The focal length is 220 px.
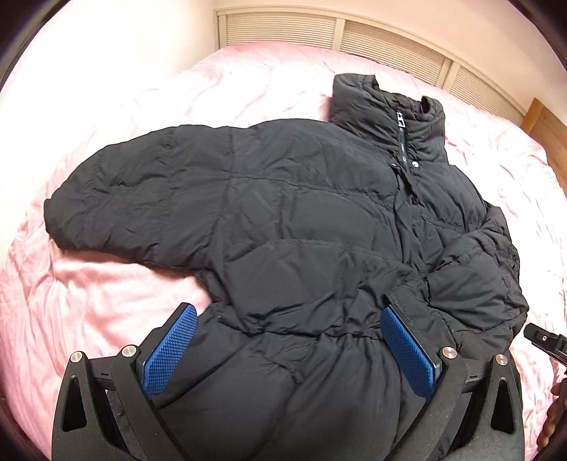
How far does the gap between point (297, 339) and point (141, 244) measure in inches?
7.29

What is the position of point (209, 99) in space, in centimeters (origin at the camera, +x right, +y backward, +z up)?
(-17.4, -39.5, 32.2)

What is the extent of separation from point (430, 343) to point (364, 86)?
425 mm

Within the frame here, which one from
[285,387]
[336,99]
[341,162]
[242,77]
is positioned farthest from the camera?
[242,77]

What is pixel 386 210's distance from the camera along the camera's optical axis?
0.255 metres

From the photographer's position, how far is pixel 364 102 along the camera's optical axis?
0.305 meters

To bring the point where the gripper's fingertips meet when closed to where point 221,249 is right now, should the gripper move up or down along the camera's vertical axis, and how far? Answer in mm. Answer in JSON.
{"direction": "up", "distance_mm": 27}

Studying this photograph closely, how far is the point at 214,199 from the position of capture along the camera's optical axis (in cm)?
22.9

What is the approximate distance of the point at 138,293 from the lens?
192mm

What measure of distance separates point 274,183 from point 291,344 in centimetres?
17.6

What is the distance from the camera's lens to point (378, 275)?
0.195m

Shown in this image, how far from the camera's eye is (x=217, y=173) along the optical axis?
24.5cm

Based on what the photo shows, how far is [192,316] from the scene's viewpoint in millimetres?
101

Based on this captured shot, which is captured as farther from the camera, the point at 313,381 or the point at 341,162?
the point at 341,162

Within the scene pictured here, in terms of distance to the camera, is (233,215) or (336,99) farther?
(336,99)

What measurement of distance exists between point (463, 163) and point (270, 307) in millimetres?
592

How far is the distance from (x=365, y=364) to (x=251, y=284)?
0.117m

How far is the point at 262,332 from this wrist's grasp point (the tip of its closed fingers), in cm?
5.4

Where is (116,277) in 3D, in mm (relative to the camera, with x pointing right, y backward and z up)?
(-196, -191, -43)

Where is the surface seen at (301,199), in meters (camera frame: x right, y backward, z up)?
(0.016, -0.241, 0.046)

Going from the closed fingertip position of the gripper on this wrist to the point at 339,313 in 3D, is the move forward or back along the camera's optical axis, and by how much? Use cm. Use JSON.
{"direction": "forward", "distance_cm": 4.1}

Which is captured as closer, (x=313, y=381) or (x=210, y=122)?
(x=313, y=381)

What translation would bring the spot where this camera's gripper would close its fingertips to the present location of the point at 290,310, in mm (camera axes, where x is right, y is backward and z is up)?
(3, -39, -21)

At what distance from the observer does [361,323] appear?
0.170 meters

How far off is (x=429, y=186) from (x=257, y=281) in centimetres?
29.1

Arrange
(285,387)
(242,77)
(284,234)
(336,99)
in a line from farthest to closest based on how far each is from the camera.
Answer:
(242,77) > (336,99) > (284,234) > (285,387)

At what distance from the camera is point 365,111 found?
308 millimetres
